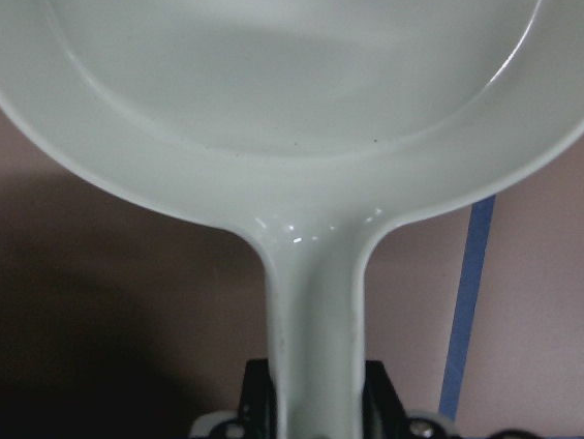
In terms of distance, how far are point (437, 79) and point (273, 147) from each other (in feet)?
0.24

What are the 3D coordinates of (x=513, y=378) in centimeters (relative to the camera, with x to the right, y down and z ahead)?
(11.5, 8.3, 25.2)

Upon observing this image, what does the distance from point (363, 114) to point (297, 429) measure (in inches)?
4.92

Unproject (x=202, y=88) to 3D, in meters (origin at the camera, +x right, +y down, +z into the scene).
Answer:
(-0.037, -0.054, 0.198)

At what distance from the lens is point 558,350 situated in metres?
0.25

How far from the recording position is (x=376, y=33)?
7.79 inches

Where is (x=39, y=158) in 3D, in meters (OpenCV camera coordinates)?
(-0.109, -0.026, 0.206)

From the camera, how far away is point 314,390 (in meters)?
0.14

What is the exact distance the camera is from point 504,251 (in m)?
0.23

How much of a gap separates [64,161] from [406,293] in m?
0.16

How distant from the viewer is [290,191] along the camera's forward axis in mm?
176

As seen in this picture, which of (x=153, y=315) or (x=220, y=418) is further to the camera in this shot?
(x=153, y=315)

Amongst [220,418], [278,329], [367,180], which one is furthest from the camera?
[367,180]

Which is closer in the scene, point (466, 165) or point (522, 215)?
point (466, 165)

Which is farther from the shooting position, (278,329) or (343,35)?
(343,35)

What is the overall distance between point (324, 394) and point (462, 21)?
154 mm

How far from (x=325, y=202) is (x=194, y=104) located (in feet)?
0.24

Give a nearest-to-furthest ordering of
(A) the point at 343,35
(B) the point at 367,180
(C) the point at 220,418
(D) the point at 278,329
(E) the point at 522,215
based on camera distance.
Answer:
(C) the point at 220,418 < (D) the point at 278,329 < (B) the point at 367,180 < (A) the point at 343,35 < (E) the point at 522,215

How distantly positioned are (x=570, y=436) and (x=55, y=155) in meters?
0.29

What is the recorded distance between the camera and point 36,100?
0.15 m

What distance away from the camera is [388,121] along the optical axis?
202 millimetres

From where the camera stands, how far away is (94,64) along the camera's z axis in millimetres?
189

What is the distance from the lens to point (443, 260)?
0.758 feet
